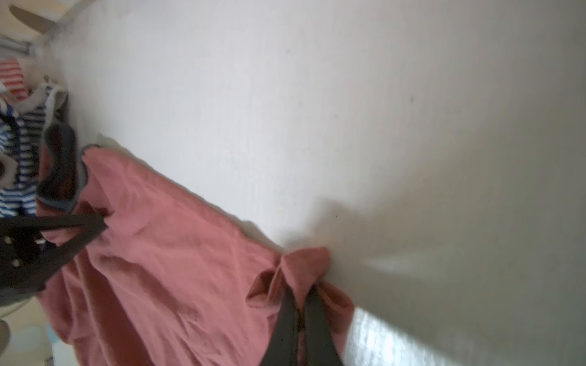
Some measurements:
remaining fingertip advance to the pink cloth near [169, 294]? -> roughly 2.0 inches
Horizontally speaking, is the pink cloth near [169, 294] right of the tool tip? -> no
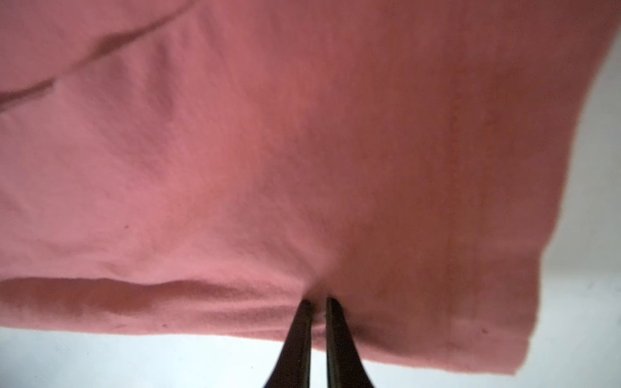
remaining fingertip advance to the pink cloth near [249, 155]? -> roughly 0.4 inches
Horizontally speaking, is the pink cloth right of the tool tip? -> no
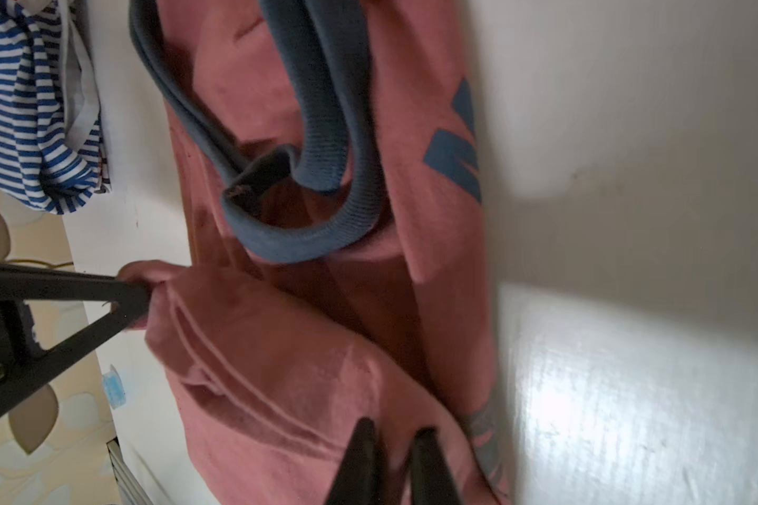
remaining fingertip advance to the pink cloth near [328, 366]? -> roughly 1.2 inches
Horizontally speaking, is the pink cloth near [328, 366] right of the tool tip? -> no
